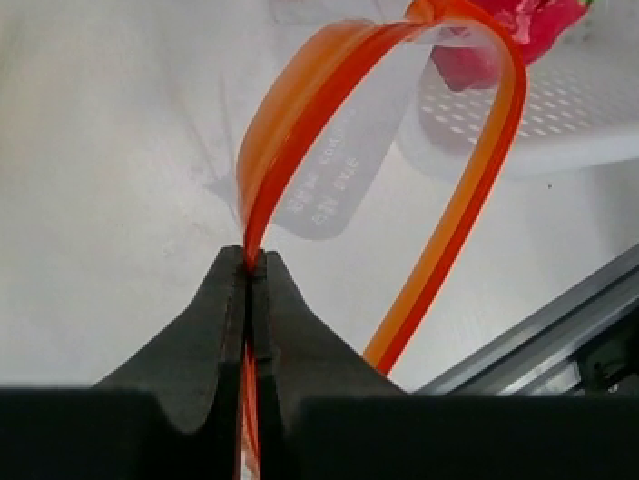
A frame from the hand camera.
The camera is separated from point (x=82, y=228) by 375 mm.
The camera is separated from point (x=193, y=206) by 400 mm.
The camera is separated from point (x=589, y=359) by 573 mm.
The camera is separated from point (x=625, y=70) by 459 mm.
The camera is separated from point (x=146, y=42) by 358 mm.
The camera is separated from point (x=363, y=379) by 83 mm.
